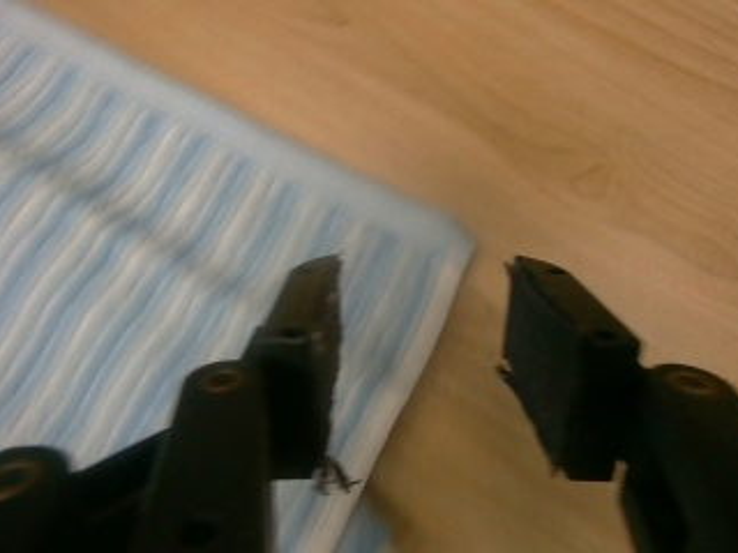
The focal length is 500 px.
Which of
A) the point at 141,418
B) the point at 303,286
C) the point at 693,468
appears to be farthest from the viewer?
the point at 141,418

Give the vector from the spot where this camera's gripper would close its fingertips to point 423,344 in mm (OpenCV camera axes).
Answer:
(7, 15, 49)

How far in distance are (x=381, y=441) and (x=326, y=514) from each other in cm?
2.7

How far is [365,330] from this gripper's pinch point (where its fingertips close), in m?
0.053

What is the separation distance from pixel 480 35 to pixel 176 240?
0.131 meters

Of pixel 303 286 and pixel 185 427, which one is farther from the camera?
pixel 303 286

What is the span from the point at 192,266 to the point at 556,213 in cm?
12.4

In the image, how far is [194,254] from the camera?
0.168m

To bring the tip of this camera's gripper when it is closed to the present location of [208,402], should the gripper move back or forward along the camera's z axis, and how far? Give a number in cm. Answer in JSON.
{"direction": "back", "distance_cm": 4.6}

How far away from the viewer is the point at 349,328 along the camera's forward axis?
16.3cm

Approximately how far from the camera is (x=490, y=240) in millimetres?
168

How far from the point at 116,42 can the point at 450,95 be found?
124 millimetres

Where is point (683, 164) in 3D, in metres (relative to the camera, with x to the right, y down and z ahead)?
(0.110, -0.039, 0.172)

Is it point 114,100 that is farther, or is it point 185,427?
point 114,100

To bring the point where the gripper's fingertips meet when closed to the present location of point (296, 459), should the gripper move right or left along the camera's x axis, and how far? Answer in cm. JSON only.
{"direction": "left", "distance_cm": 2.2}

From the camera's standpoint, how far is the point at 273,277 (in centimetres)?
16.6

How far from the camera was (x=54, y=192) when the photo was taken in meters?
0.174

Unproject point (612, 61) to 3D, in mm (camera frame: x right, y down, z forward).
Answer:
(89, -79, 180)

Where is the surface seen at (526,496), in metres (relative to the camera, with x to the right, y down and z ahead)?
(0.048, 0.067, 0.152)

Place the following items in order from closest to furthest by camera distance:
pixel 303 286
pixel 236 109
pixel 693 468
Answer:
pixel 693 468 < pixel 303 286 < pixel 236 109

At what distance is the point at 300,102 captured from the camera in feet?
0.585

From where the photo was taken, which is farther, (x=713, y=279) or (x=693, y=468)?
(x=713, y=279)

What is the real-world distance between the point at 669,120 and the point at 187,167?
170 millimetres

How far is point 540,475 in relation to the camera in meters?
0.153

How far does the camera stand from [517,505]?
152 millimetres

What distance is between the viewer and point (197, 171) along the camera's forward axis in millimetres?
174

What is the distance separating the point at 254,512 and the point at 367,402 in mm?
110
